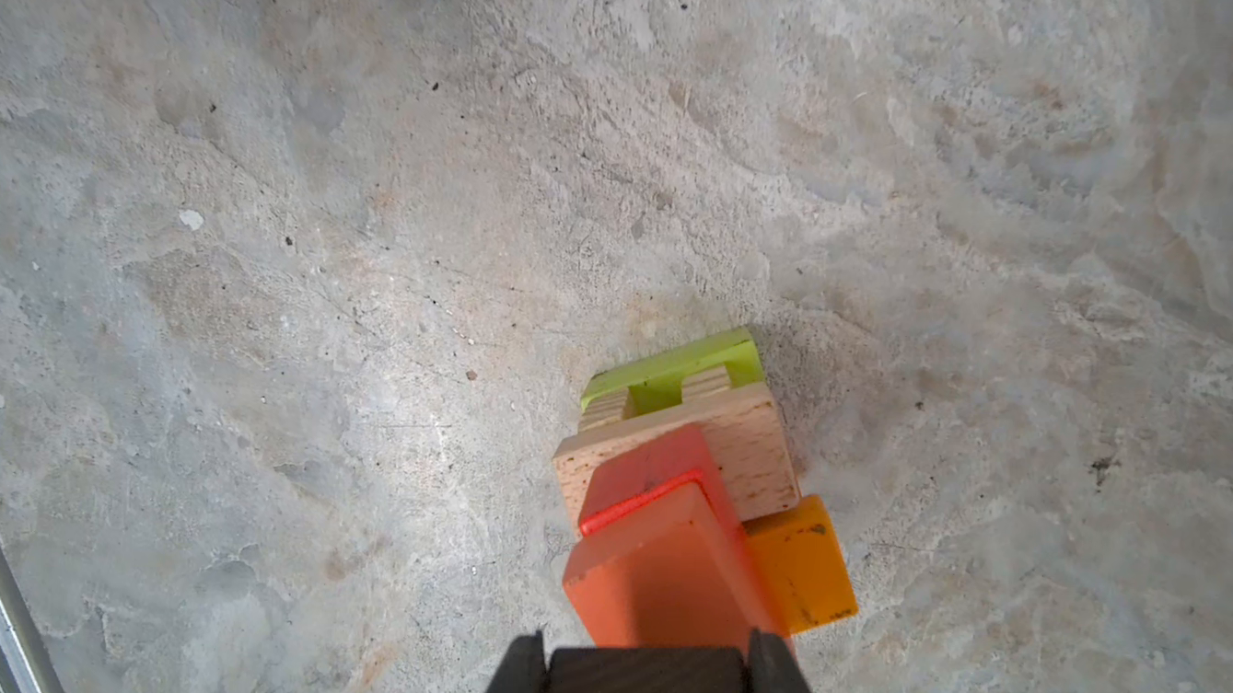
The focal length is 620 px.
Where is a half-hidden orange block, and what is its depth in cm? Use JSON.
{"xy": [794, 544], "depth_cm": 16.2}
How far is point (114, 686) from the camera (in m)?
0.264
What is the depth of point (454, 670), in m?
0.255
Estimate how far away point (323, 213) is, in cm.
23.0
